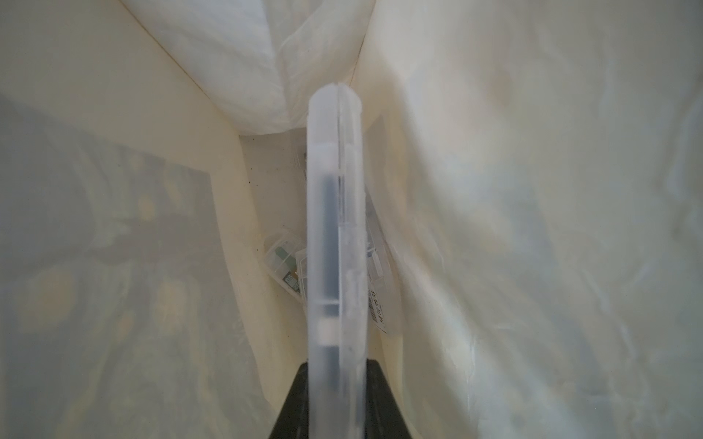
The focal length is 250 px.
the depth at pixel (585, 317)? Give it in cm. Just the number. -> 7.8
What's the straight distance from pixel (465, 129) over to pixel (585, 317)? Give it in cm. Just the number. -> 6.9
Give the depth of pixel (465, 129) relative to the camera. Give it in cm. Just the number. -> 8.8
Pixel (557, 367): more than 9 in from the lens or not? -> nope
